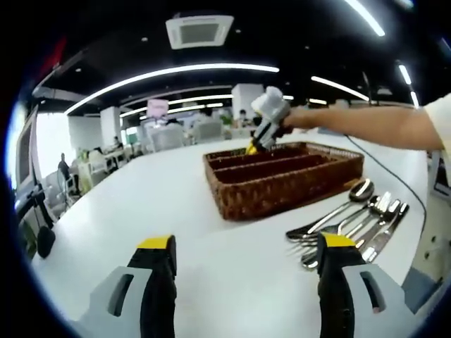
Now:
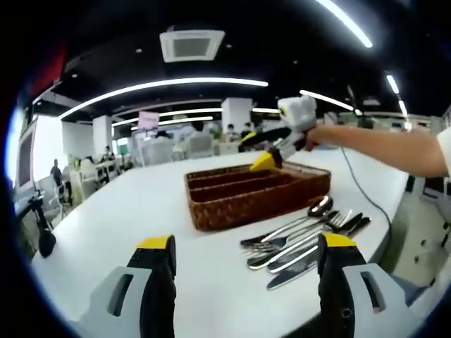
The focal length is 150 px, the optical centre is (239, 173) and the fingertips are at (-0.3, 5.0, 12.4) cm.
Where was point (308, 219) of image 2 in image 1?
[351, 205]
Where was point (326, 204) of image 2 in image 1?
[368, 188]
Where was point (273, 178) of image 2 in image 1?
[306, 158]
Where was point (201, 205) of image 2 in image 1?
[233, 188]
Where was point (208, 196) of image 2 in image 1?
[236, 178]
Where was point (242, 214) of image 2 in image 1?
[280, 198]
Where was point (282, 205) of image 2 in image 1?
[323, 189]
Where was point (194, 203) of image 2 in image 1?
[223, 185]
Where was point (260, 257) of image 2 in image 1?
[312, 253]
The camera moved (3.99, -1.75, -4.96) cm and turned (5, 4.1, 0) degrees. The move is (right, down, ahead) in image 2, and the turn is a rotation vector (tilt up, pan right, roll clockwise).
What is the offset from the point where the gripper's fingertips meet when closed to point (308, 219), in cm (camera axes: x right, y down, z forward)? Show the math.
Match in image 1: (351, 205)
Lens distortion: too large to triangulate
Estimated depth ~ 23.7 cm
Right of the camera ~ 12.2 cm
Down from the camera ~ 8.2 cm
From the fingertips = (right, down, depth) - fingertips = (12.2, 8.2, 23.7) - (-0.3, 5.0, 12.4) = (12.5, 3.2, 11.3) cm
If I closed now, would that point be between the fingertips? no
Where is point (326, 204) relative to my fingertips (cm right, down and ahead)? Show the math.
Match in image 1: (368, 188)
Lens distortion: too large to triangulate
Estimated depth ~ 23.9 cm
Right of the camera ~ 16.1 cm
Down from the camera ~ 5.7 cm
From the fingertips = (right, down, depth) - fingertips = (16.1, 5.7, 23.9) - (-0.3, 5.0, 12.4) = (16.4, 0.7, 11.5) cm
If I closed now, would that point be between the fingertips? no
